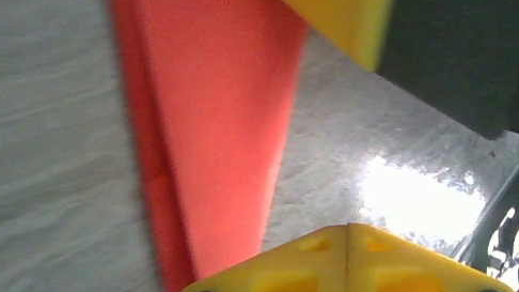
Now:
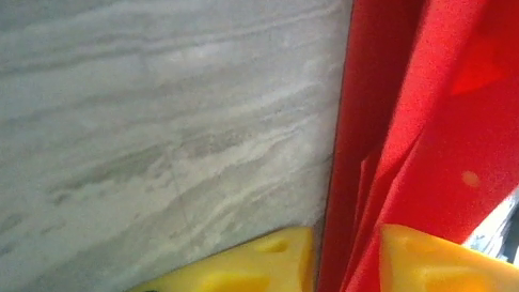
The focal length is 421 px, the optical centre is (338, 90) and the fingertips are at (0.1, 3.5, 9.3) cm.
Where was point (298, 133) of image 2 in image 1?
[99, 197]
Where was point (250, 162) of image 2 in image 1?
[39, 229]
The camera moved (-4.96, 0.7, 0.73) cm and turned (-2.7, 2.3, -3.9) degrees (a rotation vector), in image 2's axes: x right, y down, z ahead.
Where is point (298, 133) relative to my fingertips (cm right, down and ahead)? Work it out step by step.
In image 1: (99, 197)
Lens distortion: small
Without the rotation = (99, 197) rotated by (2.7, -2.3, 3.9) degrees = (72, 161)
Shift in x = 72 - 298 = -226 px
Pixels from centre = 72 - 338 = -266 px
Depth = (focal length * move right - pixels from centre * move ahead) / shift = (421 * (-4.96) - (-266) * 0.73) / (-226) = (-2088.16 - (-194.18)) / (-226) = -1893.98 / (-226) = 8.4 cm
Right of the camera = (x - centre x) * depth / focal length = (298 - 338) * 8.4 / 421 = -0.8 cm
Down from the camera = (y - centre y) * depth / focal length = (133 - 90) * 8.4 / 421 = 0.9 cm
From the fingertips = (right, down, depth) - fingertips = (-0.8, 0.9, 8.4) - (0.1, 3.5, 9.3) = (-0.9, -2.6, -0.9) cm
Between the fingers? no
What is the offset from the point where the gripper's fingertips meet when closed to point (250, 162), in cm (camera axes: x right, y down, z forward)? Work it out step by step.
In image 1: (39, 229)
Lens distortion: small
Without the rotation = (39, 229) rotated by (2.7, -2.3, 3.9) degrees = (9, 190)
Shift in x = 9 - 250 = -241 px
Pixels from centre = 9 - 338 = -329 px
Depth = (focal length * move right - pixels from centre * move ahead) / shift = (421 * (-4.96) - (-329) * 0.73) / (-241) = (-2088.16 - (-240.17)) / (-241) = -1847.99 / (-241) = 7.7 cm
Right of the camera = (x - centre x) * depth / focal length = (250 - 338) * 7.7 / 421 = -1.6 cm
Down from the camera = (y - centre y) * depth / focal length = (162 - 90) * 7.7 / 421 = 1.3 cm
From the fingertips = (right, down, depth) - fingertips = (-1.6, 1.3, 7.7) - (0.1, 3.5, 9.3) = (-1.7, -2.2, -1.6) cm
Between the fingers? no
